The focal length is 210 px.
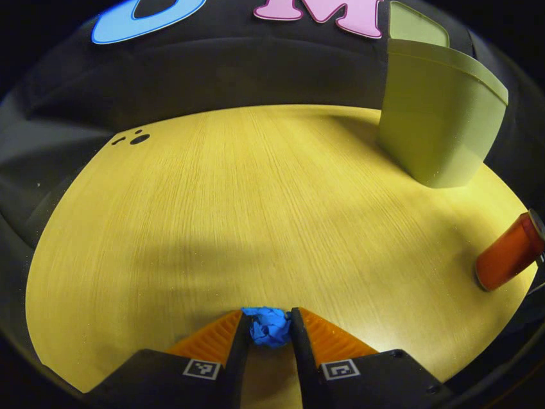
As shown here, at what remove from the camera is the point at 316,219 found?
224 millimetres

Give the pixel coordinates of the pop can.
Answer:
(510, 251)

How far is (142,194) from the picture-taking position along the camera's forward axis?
0.835 feet

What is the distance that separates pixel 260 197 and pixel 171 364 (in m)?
0.218

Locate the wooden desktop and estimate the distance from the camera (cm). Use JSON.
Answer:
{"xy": [254, 215], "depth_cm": 22.7}

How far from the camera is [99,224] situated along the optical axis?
21.1 centimetres

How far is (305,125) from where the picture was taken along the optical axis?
0.427 metres

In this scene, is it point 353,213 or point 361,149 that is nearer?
point 353,213

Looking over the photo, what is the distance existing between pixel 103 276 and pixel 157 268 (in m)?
0.076

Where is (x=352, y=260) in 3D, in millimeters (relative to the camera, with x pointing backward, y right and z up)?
(-185, 79, -61)

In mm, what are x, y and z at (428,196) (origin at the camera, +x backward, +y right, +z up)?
(-263, 251, 22)

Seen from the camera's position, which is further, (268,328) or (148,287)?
(148,287)

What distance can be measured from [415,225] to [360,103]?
19.20 inches

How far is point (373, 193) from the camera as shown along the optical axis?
10.28 inches

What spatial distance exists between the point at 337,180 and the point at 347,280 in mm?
163

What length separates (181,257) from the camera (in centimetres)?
18.3

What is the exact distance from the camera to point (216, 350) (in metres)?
0.070

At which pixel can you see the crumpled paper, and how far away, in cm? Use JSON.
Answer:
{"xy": [269, 325], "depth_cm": 10.3}

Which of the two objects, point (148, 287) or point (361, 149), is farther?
point (361, 149)

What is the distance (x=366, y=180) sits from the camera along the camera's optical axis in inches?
11.18
